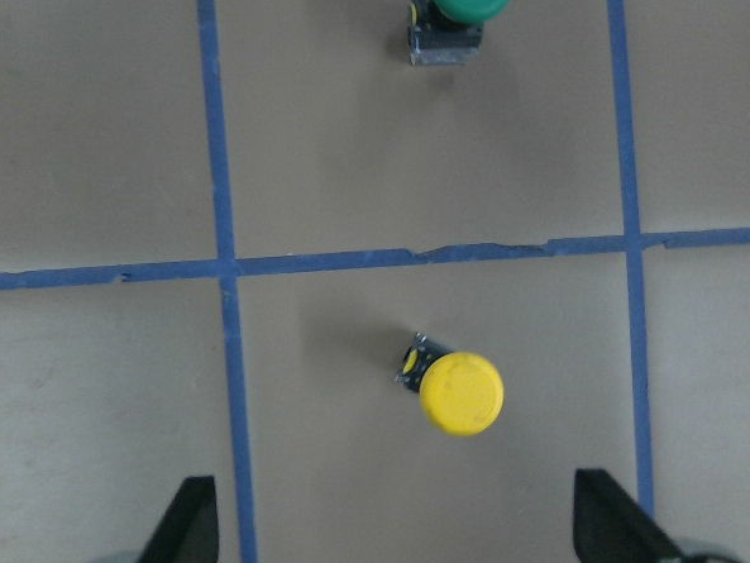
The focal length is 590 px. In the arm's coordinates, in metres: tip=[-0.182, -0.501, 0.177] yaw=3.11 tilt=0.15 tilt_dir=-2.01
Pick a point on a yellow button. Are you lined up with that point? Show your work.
Yellow button: at (462, 385)
Spot straight below the gripper: (351, 384)
Gap right in the picture ≈ 0.047 m
Gap up in the picture ≈ 0.010 m
Picture right, in the arm's axes = (cos(yaw), sin(yaw)) = (cos(3.11), sin(3.11)) = (-1.000, 0.032)
Picture up, in the arm's axes = (-sin(yaw), cos(yaw)) = (-0.032, -1.000)
Move = gap right × picture right + gap up × picture up = 0.047 × (-1.000, 0.032) + 0.010 × (-0.032, -1.000) = (-0.047, -0.008) m
Goal = tip + move = (-0.182, -0.501) + (-0.047, -0.008) = (-0.229, -0.509) m
Length of the move = √((-0.047)² + (-0.008)²) = 0.048 m
Lined up (within 0.02 m)? 0.048 ≥ 0.02, so no
